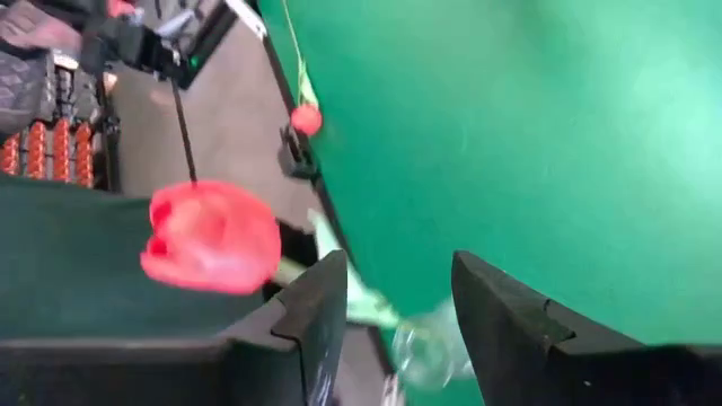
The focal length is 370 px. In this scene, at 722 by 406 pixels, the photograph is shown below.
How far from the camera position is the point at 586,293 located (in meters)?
0.321

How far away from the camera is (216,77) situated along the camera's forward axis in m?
2.554

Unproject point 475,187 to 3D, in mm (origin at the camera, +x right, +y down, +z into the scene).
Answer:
(119, -20, 397)

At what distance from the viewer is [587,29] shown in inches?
13.79

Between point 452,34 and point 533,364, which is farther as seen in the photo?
point 452,34

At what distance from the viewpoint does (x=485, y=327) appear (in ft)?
0.263

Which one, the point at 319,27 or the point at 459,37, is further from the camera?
the point at 319,27

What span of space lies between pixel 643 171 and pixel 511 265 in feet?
0.455

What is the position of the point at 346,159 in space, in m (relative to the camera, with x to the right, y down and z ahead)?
(-0.027, -0.066, 0.519)

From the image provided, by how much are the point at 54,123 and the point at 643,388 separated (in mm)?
4416

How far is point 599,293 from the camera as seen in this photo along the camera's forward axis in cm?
31.5

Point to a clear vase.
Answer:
(434, 352)

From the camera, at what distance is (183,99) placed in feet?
9.261

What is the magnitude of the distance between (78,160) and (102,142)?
359 mm

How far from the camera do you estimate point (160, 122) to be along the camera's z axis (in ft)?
9.933

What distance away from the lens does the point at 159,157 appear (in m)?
2.945

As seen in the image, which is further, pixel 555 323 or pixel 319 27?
pixel 319 27

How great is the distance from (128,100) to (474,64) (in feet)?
13.557
